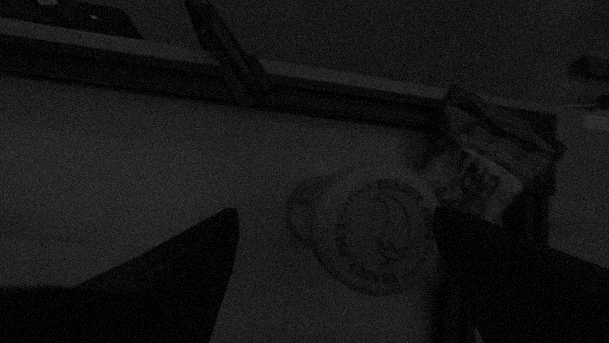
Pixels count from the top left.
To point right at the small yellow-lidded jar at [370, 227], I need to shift 1.4 cm right and 0.3 cm down.
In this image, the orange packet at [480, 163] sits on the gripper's right.
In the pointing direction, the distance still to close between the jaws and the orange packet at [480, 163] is 9.0 cm.
